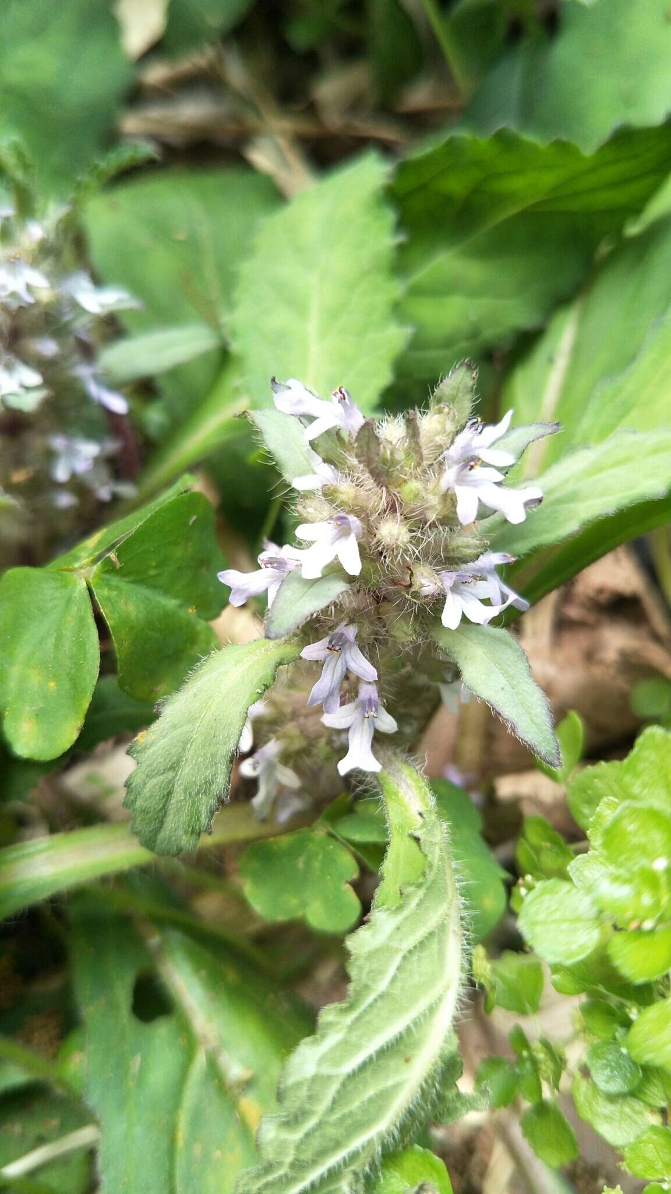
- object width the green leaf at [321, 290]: 3.1 cm
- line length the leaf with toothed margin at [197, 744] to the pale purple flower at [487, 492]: 3.9 cm
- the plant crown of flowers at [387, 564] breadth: 2.8 cm
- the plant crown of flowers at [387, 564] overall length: 5.0 cm
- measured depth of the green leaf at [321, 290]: 16.8 cm
